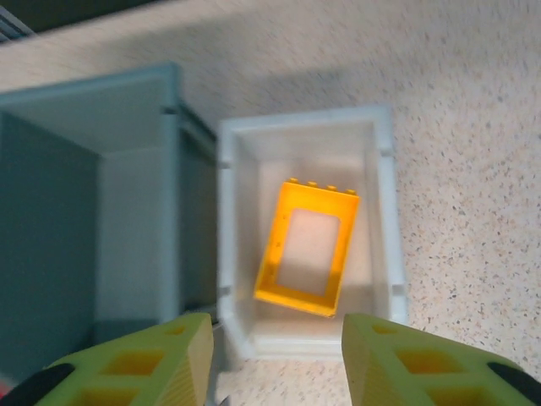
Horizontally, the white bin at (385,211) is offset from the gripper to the right.
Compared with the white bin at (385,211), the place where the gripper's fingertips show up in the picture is lower.
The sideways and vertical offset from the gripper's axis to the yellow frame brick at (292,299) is 1.4 centimetres to the right and 10.8 centimetres down.
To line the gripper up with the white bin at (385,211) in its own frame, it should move 7.2 centimetres to the right and 2.6 centimetres down.
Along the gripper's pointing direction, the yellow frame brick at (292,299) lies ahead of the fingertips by 13.3 centimetres.
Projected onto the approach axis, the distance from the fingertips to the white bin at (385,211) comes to 12.3 centimetres.
